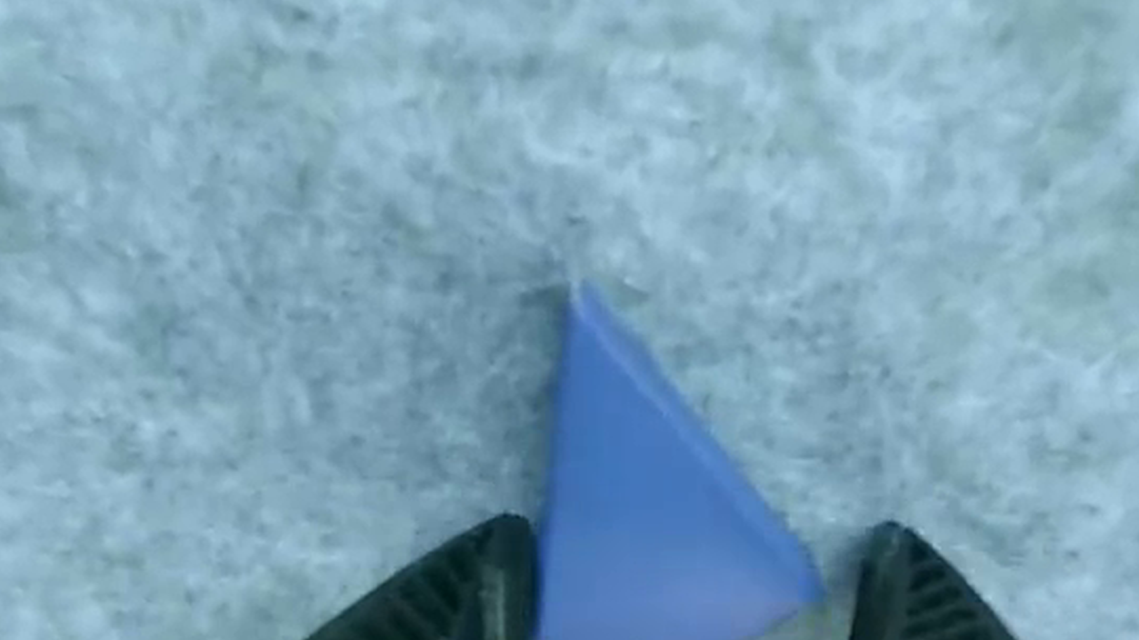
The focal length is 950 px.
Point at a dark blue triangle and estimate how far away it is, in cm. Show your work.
Location: (643, 535)
Endpoints: (543, 526), (806, 556)
Size in pixels = √((806 − 543)² + (556 − 526)²) = 265 px
Physical size ≈ 3.0 cm
Distance = focal length × physical size ÷ size in pixels = 950 × 3.0 ÷ 265 = 10.8 cm
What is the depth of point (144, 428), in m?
0.115
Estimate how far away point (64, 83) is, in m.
0.100
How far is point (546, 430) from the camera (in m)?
0.112
